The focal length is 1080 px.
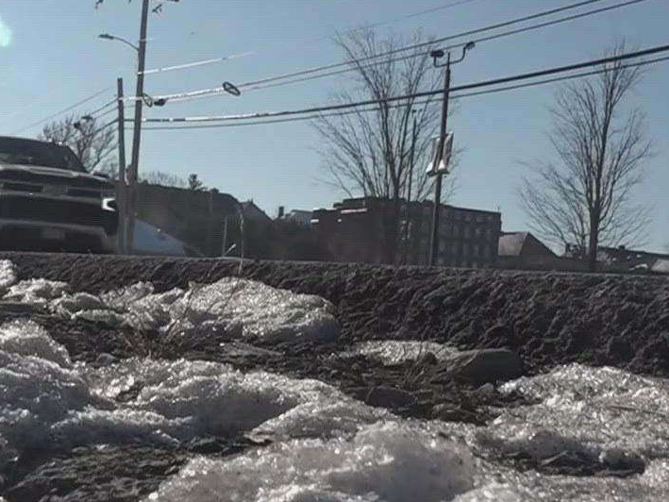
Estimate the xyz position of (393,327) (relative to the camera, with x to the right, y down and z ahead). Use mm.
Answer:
(236, 314, 4416)

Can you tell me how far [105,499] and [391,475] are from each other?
22.0 inches

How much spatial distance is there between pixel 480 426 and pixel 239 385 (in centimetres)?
67

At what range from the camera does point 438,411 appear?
9.83 feet

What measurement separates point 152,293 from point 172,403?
113 inches

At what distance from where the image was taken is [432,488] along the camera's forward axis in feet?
6.70

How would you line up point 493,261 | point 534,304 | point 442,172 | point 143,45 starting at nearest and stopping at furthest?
point 534,304 < point 442,172 < point 143,45 < point 493,261

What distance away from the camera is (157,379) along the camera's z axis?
3.24m

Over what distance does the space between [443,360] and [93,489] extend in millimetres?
1748

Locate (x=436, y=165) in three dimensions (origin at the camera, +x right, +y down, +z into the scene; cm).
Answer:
(253, -213, 2778)

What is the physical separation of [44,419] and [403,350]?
5.46ft

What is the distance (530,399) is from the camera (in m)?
3.28

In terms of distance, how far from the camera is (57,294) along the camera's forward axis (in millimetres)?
5944

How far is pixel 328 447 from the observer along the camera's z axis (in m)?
2.23

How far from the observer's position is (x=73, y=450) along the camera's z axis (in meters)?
2.50

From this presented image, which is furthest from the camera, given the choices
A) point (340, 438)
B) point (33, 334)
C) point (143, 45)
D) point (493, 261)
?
point (493, 261)

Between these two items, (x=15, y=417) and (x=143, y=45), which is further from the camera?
(x=143, y=45)

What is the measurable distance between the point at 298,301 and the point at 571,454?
7.32 feet

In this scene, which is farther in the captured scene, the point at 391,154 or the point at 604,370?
the point at 391,154

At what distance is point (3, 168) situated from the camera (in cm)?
1213

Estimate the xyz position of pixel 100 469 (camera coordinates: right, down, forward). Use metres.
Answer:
(-0.51, 0.48, 2.30)

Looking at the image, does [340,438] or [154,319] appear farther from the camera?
[154,319]

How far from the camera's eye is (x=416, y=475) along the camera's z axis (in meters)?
2.07
